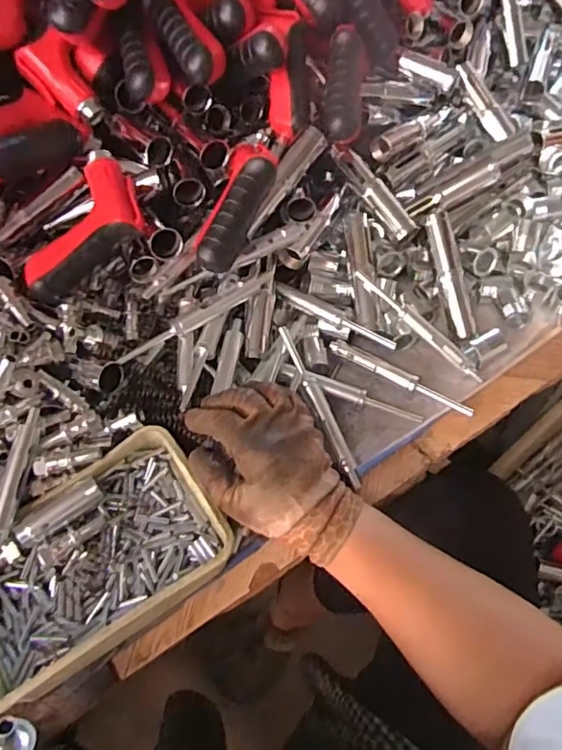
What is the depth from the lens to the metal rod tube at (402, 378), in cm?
52.5
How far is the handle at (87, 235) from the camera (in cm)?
49.2
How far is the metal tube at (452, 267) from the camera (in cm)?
54.4
